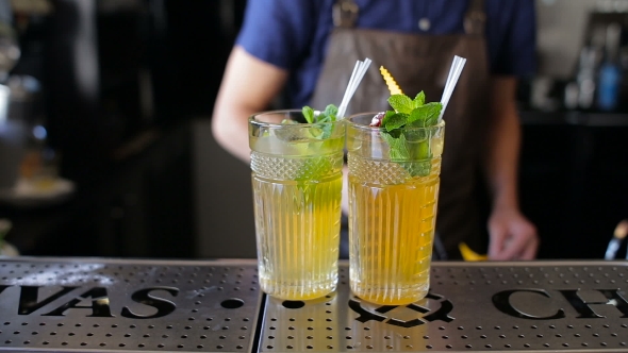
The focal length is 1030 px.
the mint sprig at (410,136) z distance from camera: 80.0 centimeters.
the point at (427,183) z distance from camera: 82.6 centimeters.
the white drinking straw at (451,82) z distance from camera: 80.2 centimeters.
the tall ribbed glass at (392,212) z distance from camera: 82.7 centimeters.
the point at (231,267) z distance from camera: 93.8 centimeters.
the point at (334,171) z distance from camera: 84.2 centimeters.
